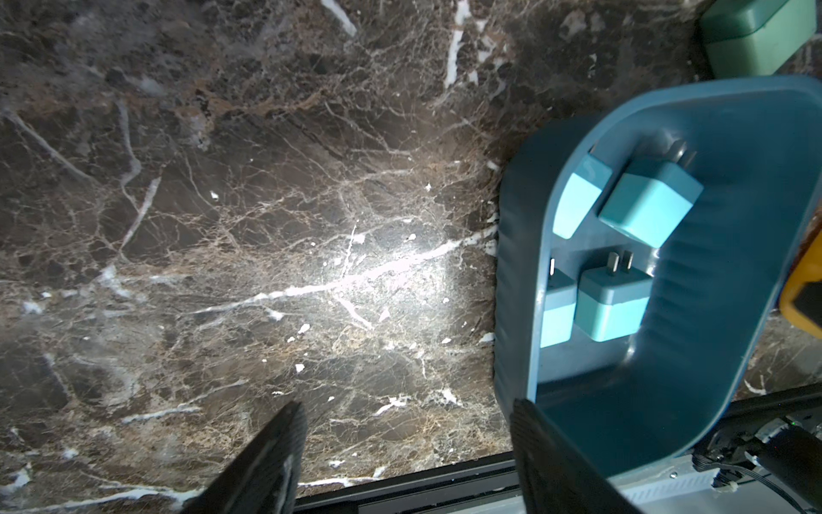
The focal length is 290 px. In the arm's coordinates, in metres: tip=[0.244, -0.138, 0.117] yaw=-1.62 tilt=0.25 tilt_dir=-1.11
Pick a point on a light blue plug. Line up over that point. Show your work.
Light blue plug: pixel (615, 291)
Spot straight below the gripper: (371, 277)
Offset right in the image ~ 0.165 m
Offset up in the image ~ -0.014 m
Image right, in the arm's axes = (cos(yaw), sin(yaw)) = (cos(-1.62), sin(-1.62)) = (-0.049, -0.999)
Image up, in the arm's axes = (-sin(yaw), cos(yaw)) = (0.999, -0.049)
Move = offset right * image right + offset up * image up = 0.165 * (-0.049, -0.999) + (-0.014) * (0.999, -0.049) = (-0.022, -0.164) m
New position = tip + move = (0.244, -0.138) + (-0.022, -0.164) = (0.222, -0.302) m
Distance to move = sqrt((-0.022)**2 + (-0.164)**2) = 0.165 m
Lined up before the move (within 0.02 m)? 0.165 >= 0.02, so no
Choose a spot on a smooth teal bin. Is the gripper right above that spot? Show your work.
Smooth teal bin: pixel (635, 395)
Spot straight below the gripper: (371, 277)
Offset right in the image ~ 0.223 m
Offset up in the image ~ -0.118 m
Image right, in the arm's axes = (cos(yaw), sin(yaw)) = (cos(-1.62), sin(-1.62)) = (-0.049, -0.999)
Image up, in the arm's axes = (-sin(yaw), cos(yaw)) = (0.999, -0.049)
Move = offset right * image right + offset up * image up = 0.223 * (-0.049, -0.999) + (-0.118) * (0.999, -0.049) = (-0.129, -0.217) m
New position = tip + move = (0.244, -0.138) + (-0.129, -0.217) = (0.115, -0.355) m
Distance to move = sqrt((-0.129)**2 + (-0.217)**2) = 0.252 m
Lined up (within 0.02 m)? 0.252 >= 0.02, so no
